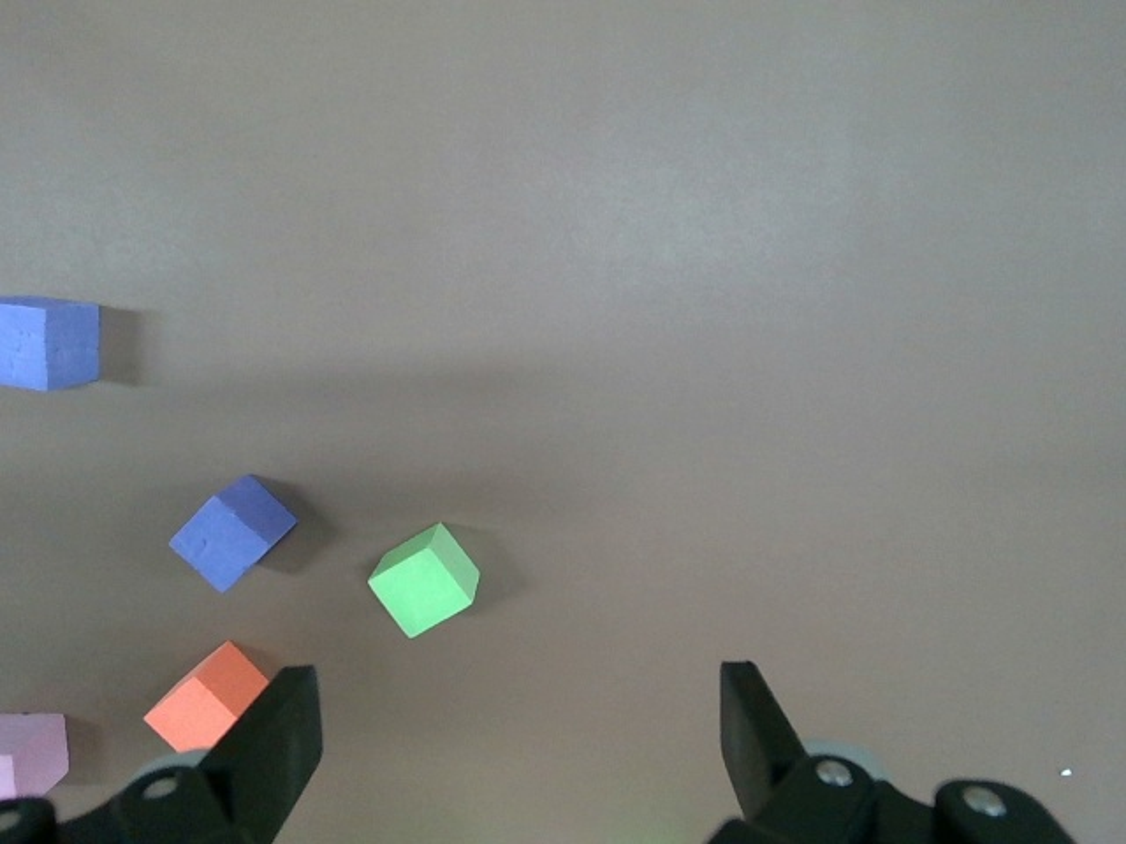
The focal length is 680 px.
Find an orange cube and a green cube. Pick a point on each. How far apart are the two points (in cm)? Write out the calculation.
Orange cube: at (208, 695), depth ~ 54.8 cm
Green cube: at (423, 577), depth ~ 53.2 cm
Difference in the image plane ~ 20.5 cm
Depth difference = 54.8 - 53.2 = 1.6 cm
Distance = sqrt(difference in the image plane**2 + depth difference**2) = sqrt(20.5**2 + 1.6**2) = 20.6 cm
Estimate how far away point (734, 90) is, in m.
0.517
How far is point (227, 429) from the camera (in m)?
0.570
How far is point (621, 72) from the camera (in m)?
0.514
